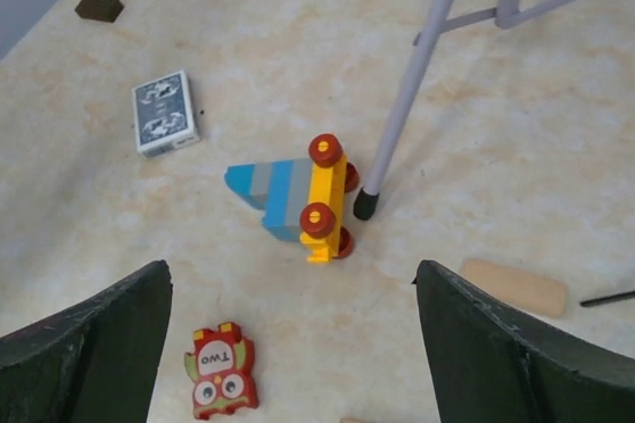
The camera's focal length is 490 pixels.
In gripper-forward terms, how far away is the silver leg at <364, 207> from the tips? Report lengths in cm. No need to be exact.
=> Approximately 19 centimeters.
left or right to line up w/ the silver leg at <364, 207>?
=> The answer is right.
